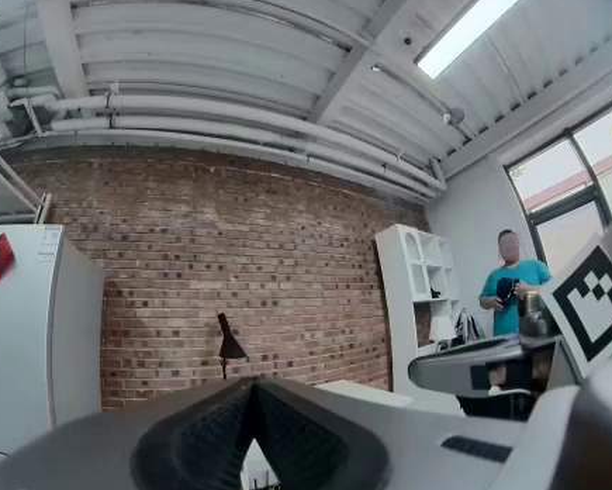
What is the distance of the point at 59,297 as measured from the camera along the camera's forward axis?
0.40 m

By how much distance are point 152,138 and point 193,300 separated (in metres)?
1.26

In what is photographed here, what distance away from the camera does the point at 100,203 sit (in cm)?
96.7

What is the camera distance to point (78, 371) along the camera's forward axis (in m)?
0.43

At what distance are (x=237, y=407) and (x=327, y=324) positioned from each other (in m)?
1.54

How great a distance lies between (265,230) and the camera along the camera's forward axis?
1.53 m

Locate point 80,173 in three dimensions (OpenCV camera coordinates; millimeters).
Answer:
(-1489, -574, 938)

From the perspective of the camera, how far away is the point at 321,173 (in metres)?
2.12

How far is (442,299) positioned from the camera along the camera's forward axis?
1959mm

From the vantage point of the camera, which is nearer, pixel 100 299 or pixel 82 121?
pixel 100 299

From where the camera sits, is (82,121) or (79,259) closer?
(79,259)

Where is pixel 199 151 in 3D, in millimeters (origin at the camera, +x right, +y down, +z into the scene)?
(-803, -771, 1494)

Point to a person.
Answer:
(510,285)

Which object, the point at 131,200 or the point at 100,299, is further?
the point at 131,200

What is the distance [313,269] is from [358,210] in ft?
2.97

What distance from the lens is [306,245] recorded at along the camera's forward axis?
1674 millimetres

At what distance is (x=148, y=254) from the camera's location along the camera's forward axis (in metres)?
1.04

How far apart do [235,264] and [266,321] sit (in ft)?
1.42
